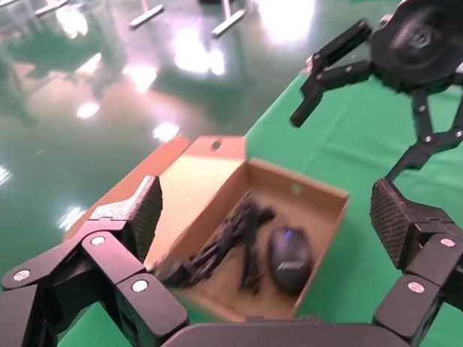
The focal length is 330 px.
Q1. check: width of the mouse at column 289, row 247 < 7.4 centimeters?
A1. yes

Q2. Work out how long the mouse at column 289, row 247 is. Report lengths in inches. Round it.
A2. 4 inches

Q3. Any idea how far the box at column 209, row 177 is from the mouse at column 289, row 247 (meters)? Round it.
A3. 0.22 meters

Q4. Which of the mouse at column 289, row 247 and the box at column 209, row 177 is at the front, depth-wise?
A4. the mouse

